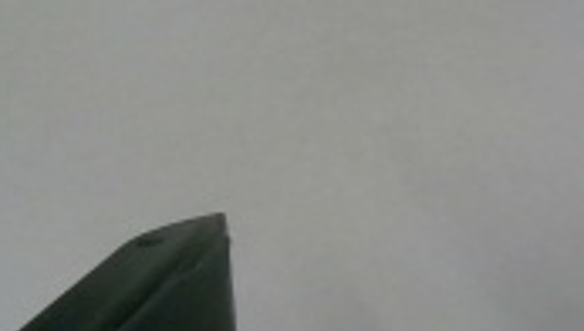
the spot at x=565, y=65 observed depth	189 mm.
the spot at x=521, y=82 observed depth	188 mm.
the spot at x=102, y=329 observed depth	72 mm.
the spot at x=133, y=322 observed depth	74 mm.
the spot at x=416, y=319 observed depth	150 mm.
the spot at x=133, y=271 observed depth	82 mm.
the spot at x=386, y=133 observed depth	186 mm.
